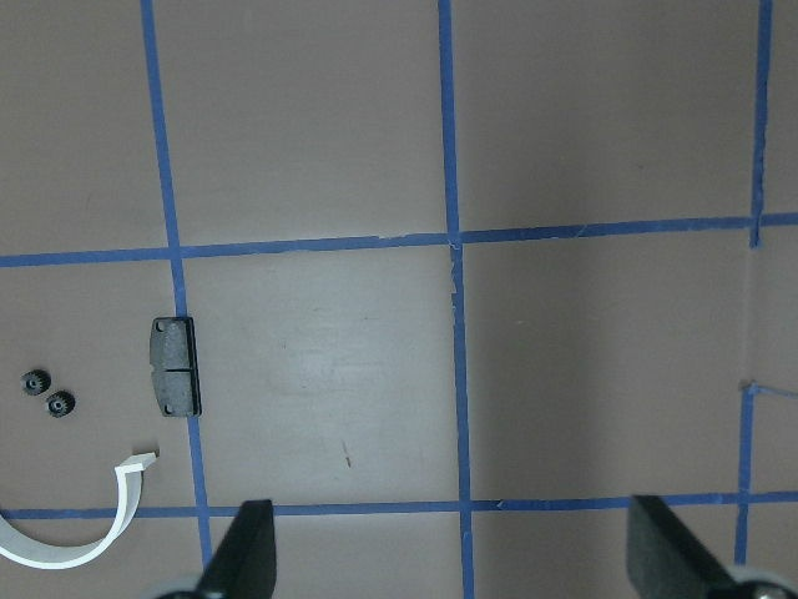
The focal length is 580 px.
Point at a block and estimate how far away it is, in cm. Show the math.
Pixel: (176, 365)
Edges: (169, 317), (179, 416)
Size in the image = √((179 − 169)² + (416 − 317)²) = 100 px
Actual size ≈ 8.9 cm
Distance = focal length × actual size ÷ size in the image = 580 × 8.9 ÷ 100 = 51.6 cm
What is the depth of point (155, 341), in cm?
50.6
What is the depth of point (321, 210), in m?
0.484
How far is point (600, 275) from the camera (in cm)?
47.9
